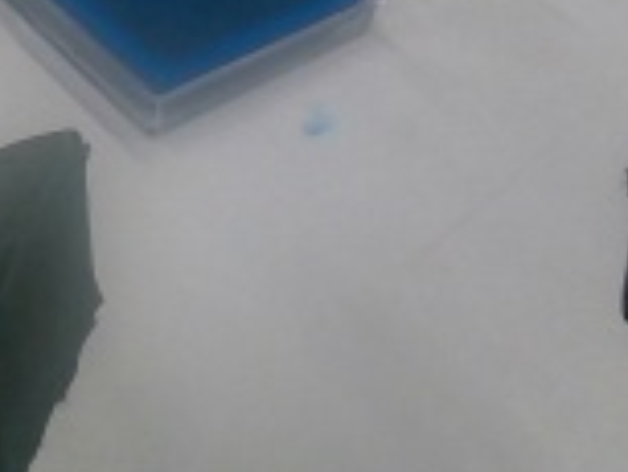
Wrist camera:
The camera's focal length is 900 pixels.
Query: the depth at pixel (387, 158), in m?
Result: It's about 0.241 meters away.
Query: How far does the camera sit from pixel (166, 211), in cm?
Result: That's 21.0 centimeters.
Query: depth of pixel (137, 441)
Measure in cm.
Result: Roughly 17.4 centimeters from the viewpoint.
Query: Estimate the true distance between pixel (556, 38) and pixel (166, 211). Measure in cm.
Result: Estimated: 15.7 centimeters.
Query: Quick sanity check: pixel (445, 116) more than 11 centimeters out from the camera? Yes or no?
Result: Yes.
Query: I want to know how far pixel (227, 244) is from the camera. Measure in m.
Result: The camera is 0.209 meters from pixel (227, 244).
